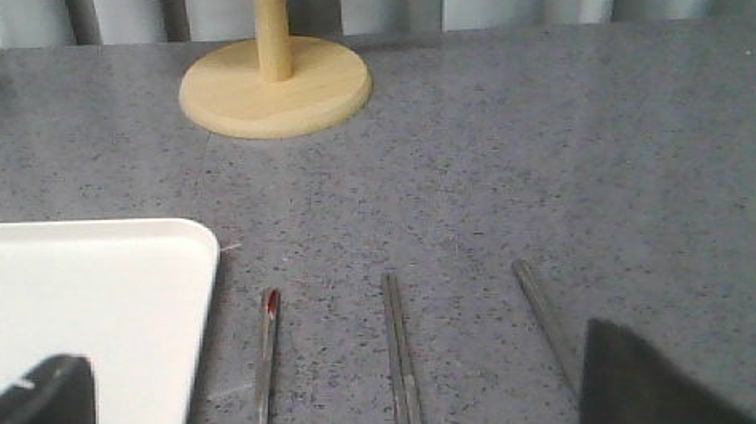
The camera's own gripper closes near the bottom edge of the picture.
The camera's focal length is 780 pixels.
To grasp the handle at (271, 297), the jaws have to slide left.
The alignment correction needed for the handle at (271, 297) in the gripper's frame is 1.4 inches to the left and 5.2 inches down.
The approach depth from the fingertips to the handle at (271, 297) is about 11.0 inches.
